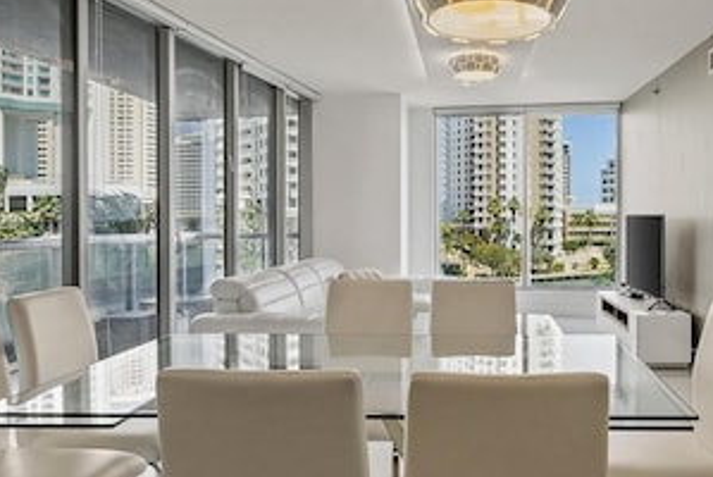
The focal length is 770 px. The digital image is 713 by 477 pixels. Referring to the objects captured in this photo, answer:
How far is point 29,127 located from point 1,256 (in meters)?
0.64

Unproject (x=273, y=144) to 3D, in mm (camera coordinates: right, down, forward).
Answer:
(-780, -927, 7798)

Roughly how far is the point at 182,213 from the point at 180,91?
2.86 ft

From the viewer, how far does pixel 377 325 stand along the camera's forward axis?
11.9ft

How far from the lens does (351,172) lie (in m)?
8.40

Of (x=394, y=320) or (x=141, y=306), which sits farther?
(x=141, y=306)

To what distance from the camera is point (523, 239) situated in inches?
356

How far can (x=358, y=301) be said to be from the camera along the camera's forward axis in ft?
12.1

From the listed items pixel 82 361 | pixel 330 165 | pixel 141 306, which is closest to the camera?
pixel 82 361

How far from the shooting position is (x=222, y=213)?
21.4 ft

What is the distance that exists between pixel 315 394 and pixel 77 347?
6.26 feet

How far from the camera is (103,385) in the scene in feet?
7.90

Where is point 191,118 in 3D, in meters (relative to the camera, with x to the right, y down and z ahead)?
(-1.18, -0.89, 5.96)

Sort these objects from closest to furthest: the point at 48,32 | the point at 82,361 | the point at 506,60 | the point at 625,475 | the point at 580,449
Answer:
the point at 580,449 < the point at 625,475 < the point at 82,361 < the point at 48,32 < the point at 506,60

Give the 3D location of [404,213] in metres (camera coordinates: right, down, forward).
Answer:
(0.56, -0.28, 8.74)

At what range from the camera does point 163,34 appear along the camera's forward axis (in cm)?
544

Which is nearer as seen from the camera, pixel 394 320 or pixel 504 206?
pixel 394 320

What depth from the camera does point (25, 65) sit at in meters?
3.99

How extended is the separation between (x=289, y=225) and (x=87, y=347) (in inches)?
194

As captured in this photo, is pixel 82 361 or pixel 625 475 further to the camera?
pixel 82 361

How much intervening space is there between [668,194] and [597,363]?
4.84 m

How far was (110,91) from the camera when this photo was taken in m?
4.78

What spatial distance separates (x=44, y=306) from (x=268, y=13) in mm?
2839
